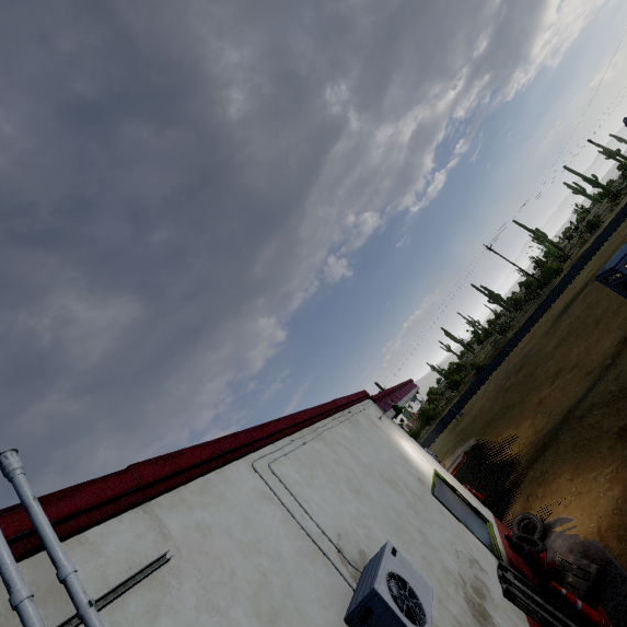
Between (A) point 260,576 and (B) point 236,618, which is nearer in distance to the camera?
(B) point 236,618

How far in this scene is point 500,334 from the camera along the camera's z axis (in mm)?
42079

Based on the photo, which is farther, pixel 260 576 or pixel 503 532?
pixel 503 532

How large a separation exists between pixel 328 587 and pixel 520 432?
1393cm

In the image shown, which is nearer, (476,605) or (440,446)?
(476,605)

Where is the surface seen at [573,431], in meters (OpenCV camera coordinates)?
(7.58, 3.44, 10.00)

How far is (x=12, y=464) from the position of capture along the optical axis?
6.65 feet

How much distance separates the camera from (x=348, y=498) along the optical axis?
177 inches

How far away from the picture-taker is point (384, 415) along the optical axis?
9527 millimetres

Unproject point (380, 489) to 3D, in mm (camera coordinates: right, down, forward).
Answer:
(1027, 2687, 5362)

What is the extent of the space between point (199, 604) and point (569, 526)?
8180 mm

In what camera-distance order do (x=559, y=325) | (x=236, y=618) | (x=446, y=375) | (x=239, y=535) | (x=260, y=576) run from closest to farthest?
(x=236, y=618), (x=260, y=576), (x=239, y=535), (x=559, y=325), (x=446, y=375)

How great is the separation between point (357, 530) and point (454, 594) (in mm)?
1571

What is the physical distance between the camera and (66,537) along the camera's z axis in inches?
78.9

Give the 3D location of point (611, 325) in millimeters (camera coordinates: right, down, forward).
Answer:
(11860, 494, 13541)

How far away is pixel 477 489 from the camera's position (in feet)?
44.0

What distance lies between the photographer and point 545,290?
126 ft

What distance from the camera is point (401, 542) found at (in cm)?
447

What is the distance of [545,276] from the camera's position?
37.2m

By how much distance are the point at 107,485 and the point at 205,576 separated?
88 centimetres

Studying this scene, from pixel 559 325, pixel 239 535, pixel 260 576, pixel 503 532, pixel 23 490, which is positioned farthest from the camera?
pixel 559 325

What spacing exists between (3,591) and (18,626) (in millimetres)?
170

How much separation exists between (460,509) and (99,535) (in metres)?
7.35
